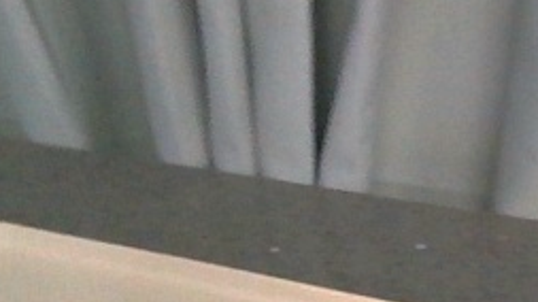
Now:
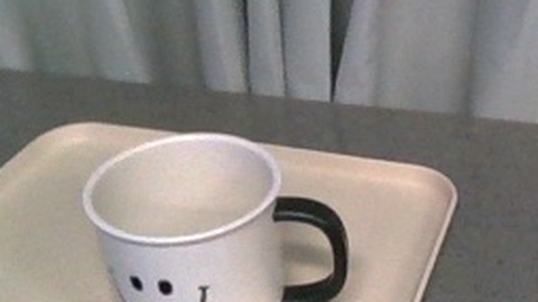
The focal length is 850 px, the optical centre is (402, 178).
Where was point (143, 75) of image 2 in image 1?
[78, 137]
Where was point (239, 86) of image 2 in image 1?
[198, 158]
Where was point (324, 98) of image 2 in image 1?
[305, 181]
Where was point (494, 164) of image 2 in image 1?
[526, 294]
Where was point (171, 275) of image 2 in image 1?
out of view
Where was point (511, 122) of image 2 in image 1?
out of view
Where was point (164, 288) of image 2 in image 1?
out of view
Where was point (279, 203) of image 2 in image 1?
out of view
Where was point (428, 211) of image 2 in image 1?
out of view
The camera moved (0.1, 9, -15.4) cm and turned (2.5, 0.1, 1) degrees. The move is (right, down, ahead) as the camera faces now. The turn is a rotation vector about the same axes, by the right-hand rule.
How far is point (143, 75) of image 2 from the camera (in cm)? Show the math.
Same point in image 1: (78, 137)
Lens distortion: small
With the camera's turn undone = (78, 137) rotated by (-2.5, -0.1, -1) degrees = (76, 180)
Parallax in y = 180 − 75 = 105 px
Pixels from centre = 180 − 178 = 2 px
Depth = (focal length × move down − pixels from centre × move ahead) ÷ parallax = (850 × 9 − 2 × (-15.4)) ÷ 105 = (7650 − (-30.8)) ÷ 105 = 7680.8 ÷ 105 = 73.2 cm
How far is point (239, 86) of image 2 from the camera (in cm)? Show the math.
Same point in image 1: (198, 158)
Lens distortion: small
With the camera's turn undone = (198, 158) rotated by (-2.5, -0.1, -1) degrees = (196, 199)
Parallax in y = 199 − 86 = 113 px
Pixels from centre = 199 − 178 = 21 px
Depth = (focal length × move down − pixels from centre × move ahead) ÷ parallax = (850 × 9 − 21 × (-15.4)) ÷ 113 = (7650 − (-323.4)) ÷ 113 = 7973.4 ÷ 113 = 70.6 cm
